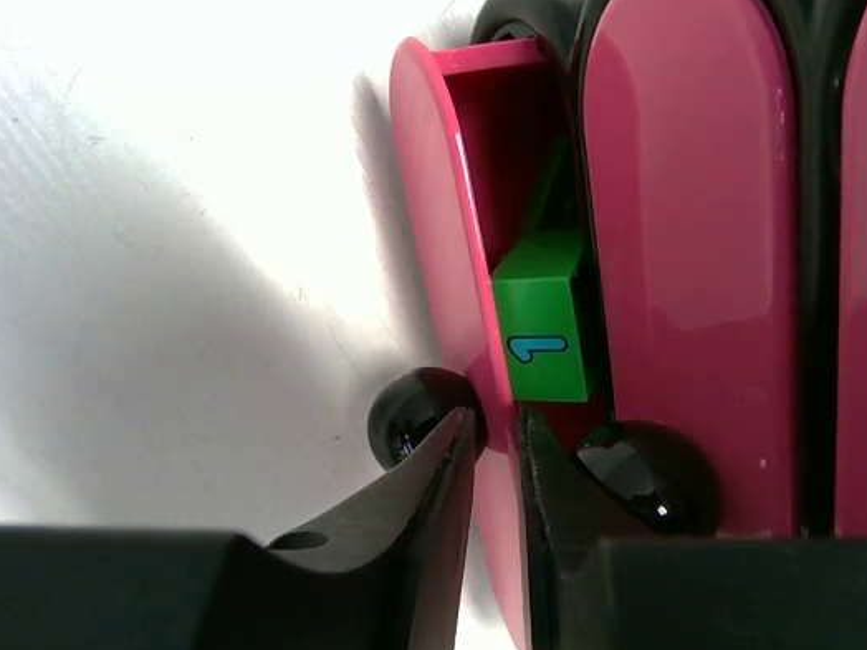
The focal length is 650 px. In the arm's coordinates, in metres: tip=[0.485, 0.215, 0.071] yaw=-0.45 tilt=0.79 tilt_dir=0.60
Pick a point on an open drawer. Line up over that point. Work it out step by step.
Open drawer: pixel (435, 192)
Where the gripper would land: (485, 416)
Offset right in the picture ≈ -0.009 m
Offset up in the picture ≈ 0.051 m
Picture right, in the arm's axes = (cos(yaw), sin(yaw)) = (cos(-0.45), sin(-0.45)) = (0.900, -0.435)
Picture up, in the arm's axes = (-sin(yaw), cos(yaw)) = (0.435, 0.900)
Move = offset right × picture right + offset up × picture up = -0.009 × (0.900, -0.435) + 0.051 × (0.435, 0.900) = (0.014, 0.050) m
Target = tip + move = (0.485, 0.215) + (0.014, 0.050) = (0.499, 0.265) m
Length of the move = √(0.014² + 0.050²) = 0.052 m
Already lined up (within 0.02 m)? 0.052 ≥ 0.02, so no
